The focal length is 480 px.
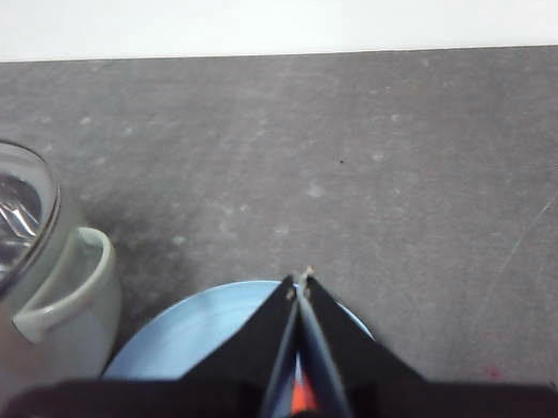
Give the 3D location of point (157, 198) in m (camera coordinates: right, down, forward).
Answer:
(-0.131, -0.012, 0.523)

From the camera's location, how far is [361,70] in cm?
68.3

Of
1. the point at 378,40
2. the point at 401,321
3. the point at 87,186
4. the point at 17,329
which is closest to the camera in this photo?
the point at 17,329

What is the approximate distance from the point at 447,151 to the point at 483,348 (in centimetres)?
24.0

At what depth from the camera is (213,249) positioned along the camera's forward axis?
45.4 cm

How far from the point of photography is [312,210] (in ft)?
1.561

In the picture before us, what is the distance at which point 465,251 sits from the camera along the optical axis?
1.338 feet

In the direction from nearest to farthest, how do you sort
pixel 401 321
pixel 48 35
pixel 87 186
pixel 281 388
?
pixel 281 388, pixel 401 321, pixel 87 186, pixel 48 35

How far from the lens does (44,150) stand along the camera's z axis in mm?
630

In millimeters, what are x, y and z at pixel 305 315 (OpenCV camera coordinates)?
(6, 24, 109)

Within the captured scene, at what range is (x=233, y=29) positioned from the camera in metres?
0.757

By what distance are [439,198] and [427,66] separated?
11.19 inches

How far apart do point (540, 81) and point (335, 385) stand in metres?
0.637

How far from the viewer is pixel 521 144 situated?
50.6 centimetres

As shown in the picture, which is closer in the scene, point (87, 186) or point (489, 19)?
point (87, 186)

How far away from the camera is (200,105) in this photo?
66.6cm

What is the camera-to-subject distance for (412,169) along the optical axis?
499mm

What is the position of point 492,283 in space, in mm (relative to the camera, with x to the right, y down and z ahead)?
(171, 60, 381)

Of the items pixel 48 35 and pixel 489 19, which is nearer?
pixel 489 19

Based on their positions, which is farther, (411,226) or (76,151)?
(76,151)

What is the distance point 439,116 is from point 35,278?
0.462 metres

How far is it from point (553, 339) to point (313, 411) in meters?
0.316

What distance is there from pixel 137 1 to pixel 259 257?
0.531 m
